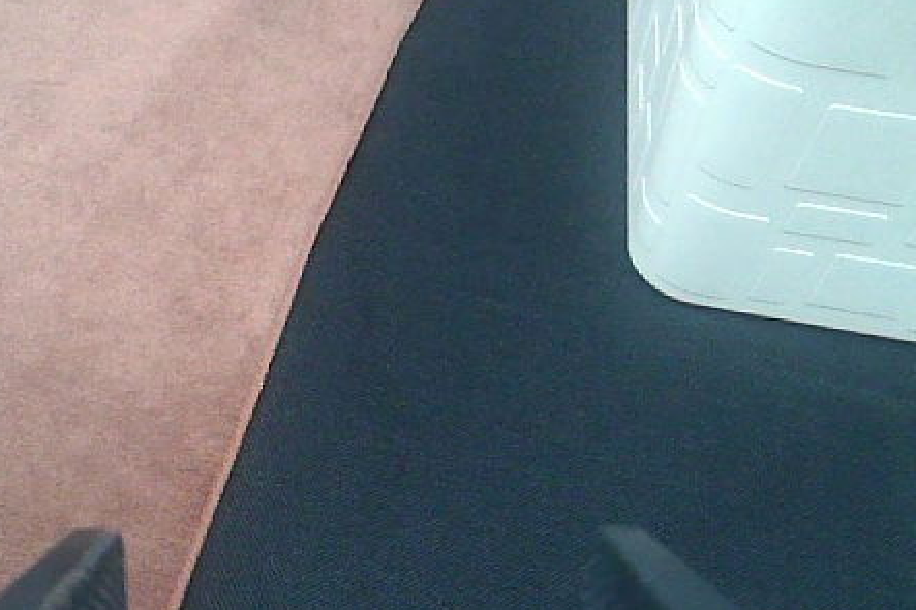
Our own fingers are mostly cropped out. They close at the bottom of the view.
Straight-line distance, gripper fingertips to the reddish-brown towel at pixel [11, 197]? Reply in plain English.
Straight-line range from the fingertips to the reddish-brown towel at pixel [11, 197]: 17 in.
